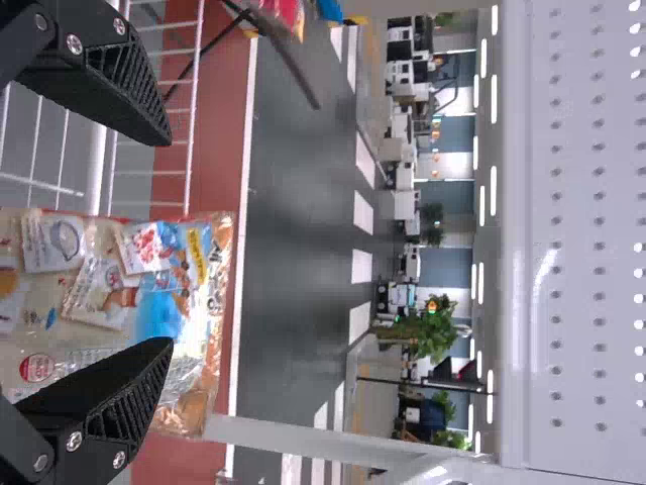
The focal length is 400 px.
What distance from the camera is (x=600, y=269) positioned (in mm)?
249

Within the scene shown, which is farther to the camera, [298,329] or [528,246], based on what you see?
[298,329]

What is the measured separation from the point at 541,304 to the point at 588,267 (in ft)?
0.123

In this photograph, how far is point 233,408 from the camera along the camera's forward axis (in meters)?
2.678

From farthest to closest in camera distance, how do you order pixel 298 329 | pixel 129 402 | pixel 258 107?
1. pixel 298 329
2. pixel 258 107
3. pixel 129 402

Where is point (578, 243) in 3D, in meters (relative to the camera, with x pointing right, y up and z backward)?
(0.161, -0.002, -0.253)

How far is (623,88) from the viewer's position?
256 mm

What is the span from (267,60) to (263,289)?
5.849 feet

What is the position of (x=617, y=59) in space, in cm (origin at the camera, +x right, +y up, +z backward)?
(19.0, 11.9, -25.9)

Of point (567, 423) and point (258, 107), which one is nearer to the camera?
point (567, 423)

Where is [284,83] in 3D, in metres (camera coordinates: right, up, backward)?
(-0.369, 1.337, -3.376)

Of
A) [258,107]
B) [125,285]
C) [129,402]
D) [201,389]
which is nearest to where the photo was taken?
[129,402]

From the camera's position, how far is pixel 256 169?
2.946 meters

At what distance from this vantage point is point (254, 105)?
2.891m

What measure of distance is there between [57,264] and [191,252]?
0.258 feet

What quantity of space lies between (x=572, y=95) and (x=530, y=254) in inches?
4.33

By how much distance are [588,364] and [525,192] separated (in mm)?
115

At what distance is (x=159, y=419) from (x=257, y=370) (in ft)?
9.368

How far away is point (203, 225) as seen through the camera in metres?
0.288

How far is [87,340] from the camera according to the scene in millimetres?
223

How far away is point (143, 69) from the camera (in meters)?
0.125

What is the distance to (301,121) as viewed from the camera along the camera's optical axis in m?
3.749

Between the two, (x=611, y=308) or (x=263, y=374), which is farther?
(x=263, y=374)
